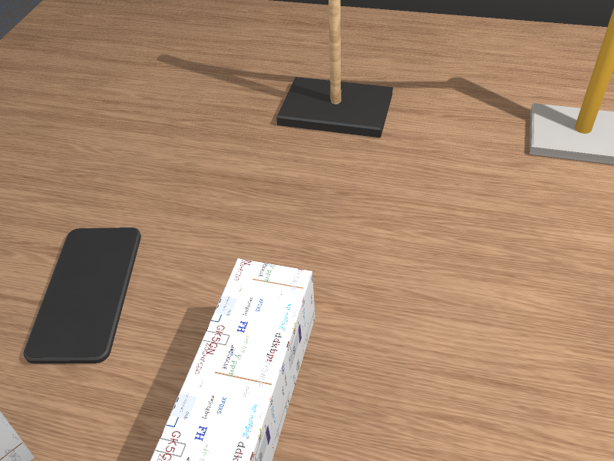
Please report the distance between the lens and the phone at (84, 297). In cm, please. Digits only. 59.5
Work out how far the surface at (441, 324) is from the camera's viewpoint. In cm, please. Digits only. 56.6
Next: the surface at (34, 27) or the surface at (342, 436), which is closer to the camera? surface at (342, 436)
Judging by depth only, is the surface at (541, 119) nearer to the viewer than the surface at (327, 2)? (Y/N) Y
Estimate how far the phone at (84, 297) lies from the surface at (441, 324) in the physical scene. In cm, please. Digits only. 33.1
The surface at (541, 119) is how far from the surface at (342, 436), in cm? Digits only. 44.6
